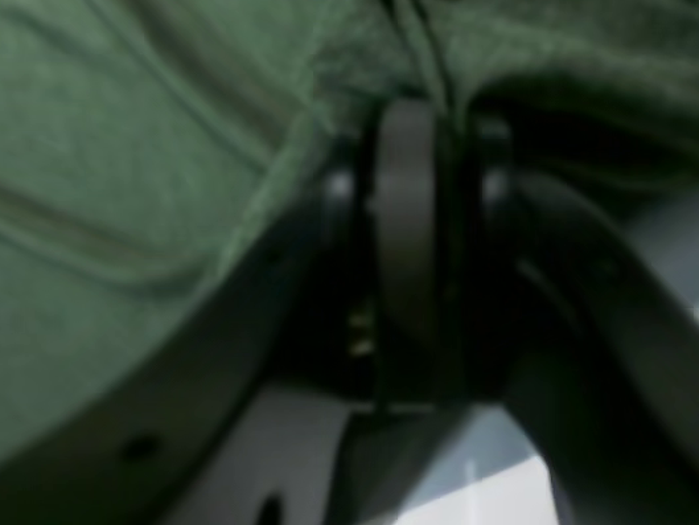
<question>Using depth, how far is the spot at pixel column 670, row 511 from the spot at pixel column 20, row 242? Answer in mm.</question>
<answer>Straight line: 276 mm.</answer>
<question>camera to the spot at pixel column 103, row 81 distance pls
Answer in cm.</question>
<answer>Roughly 28.9 cm.</answer>
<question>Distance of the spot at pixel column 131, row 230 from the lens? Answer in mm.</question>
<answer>It's 259 mm away.</answer>
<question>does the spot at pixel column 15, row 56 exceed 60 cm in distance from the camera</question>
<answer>Nope</answer>
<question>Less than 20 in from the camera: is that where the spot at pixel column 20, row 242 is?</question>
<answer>Yep</answer>
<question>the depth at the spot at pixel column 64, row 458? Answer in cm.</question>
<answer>Maybe 6.2 cm.</answer>
